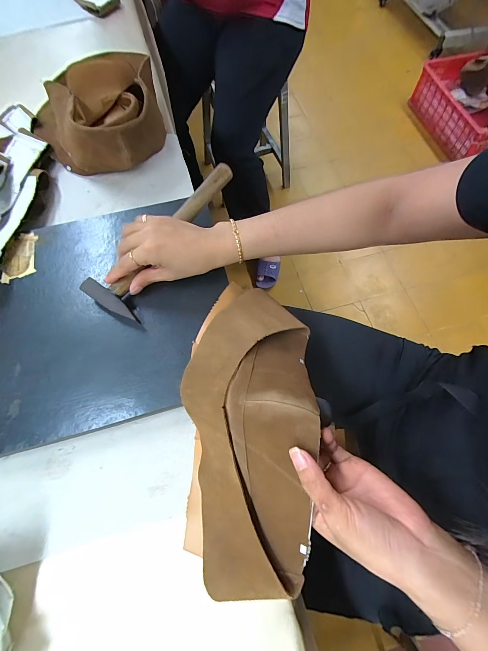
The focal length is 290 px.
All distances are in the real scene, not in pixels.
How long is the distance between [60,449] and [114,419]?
77 mm

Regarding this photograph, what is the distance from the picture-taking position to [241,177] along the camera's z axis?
941 millimetres

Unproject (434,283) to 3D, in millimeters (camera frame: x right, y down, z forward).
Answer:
(783, -173, 1195)

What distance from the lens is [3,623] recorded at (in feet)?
0.830

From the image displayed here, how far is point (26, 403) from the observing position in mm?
331

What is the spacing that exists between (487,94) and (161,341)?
213.2 centimetres

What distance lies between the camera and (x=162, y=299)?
37.9 centimetres

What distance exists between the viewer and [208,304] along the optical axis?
375 millimetres

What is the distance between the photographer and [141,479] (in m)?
0.316

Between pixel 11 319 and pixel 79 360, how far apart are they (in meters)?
0.114

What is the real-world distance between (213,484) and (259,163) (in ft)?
3.156

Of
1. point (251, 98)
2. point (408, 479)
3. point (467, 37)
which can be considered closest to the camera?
point (408, 479)

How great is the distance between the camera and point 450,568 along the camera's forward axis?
0.681 feet

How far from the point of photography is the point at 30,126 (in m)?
0.511

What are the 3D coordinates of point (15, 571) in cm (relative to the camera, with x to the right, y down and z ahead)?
(-22.2, 23.9, 28.4)

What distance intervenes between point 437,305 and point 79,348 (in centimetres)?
130.4

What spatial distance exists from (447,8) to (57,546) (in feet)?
9.716

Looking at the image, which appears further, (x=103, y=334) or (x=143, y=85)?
(x=143, y=85)

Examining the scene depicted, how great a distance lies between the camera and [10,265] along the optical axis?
15.92 inches

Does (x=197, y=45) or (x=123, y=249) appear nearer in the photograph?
(x=123, y=249)

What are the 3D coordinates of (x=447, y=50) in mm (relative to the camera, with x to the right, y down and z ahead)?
(1181, -1590, 1686)

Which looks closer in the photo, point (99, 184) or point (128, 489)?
point (128, 489)

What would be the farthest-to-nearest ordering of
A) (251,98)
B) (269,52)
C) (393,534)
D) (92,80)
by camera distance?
(251,98) > (269,52) > (92,80) > (393,534)
